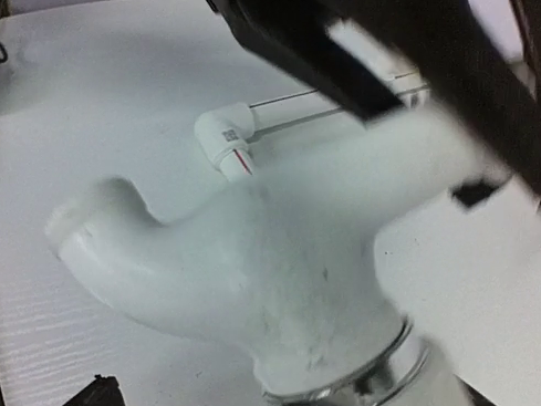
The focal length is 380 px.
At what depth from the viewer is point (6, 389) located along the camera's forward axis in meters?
0.187

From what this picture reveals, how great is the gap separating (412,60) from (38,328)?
0.858 ft

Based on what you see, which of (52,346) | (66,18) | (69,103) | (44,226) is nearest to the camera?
(52,346)

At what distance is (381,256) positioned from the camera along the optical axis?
31.8 cm

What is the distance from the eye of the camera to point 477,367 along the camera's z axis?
284 millimetres

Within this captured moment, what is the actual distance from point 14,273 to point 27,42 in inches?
10.57

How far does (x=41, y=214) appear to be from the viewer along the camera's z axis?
0.255 m

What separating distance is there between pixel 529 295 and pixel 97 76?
0.506 m

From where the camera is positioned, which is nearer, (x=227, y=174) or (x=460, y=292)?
(x=227, y=174)

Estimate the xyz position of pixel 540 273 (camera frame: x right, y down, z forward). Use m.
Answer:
(0.317, 0.082, 0.365)

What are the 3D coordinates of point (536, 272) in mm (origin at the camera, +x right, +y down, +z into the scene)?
(308, 79, 364)

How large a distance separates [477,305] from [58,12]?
56.4 cm

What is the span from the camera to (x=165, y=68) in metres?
0.365

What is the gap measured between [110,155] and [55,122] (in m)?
0.066

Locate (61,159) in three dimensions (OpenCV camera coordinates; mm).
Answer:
(-173, -36, 282)

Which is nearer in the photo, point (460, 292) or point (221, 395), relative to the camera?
point (221, 395)

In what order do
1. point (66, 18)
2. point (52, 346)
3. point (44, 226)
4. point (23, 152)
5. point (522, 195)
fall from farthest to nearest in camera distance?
point (522, 195)
point (66, 18)
point (23, 152)
point (44, 226)
point (52, 346)

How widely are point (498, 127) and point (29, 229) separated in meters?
0.291

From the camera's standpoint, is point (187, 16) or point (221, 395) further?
point (187, 16)

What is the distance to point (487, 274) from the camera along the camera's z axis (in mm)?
340

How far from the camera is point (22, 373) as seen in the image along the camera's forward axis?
196 millimetres

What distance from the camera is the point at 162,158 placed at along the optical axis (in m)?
0.308

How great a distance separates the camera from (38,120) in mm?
294
